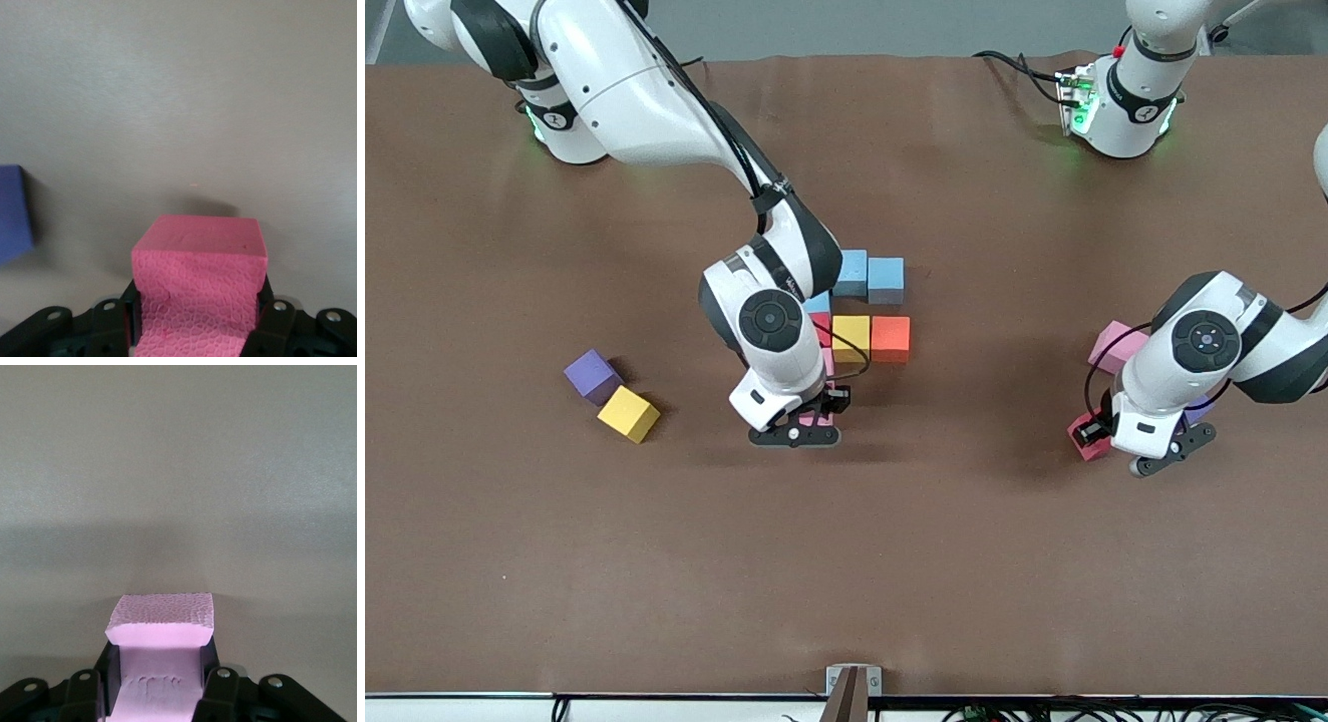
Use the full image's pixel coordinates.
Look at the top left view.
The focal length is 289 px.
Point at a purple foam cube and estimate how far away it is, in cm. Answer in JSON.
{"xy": [2, 216], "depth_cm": 17.7}
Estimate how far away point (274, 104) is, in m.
0.192
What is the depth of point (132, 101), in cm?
19.2
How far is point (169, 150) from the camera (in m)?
0.195
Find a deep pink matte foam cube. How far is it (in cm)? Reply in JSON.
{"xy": [200, 287], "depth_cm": 12.3}
